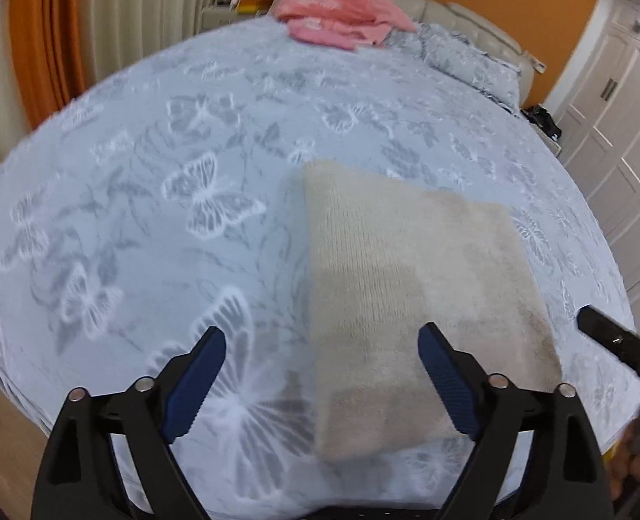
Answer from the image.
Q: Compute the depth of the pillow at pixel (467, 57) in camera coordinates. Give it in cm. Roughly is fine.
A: 101 cm
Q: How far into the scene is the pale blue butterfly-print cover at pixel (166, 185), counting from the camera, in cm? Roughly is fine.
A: 26 cm
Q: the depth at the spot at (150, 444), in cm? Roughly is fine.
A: 4 cm
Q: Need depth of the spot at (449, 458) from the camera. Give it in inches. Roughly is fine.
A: 7 in
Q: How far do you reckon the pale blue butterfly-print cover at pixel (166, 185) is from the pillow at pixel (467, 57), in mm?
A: 1599 mm
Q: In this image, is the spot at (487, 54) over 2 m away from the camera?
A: no
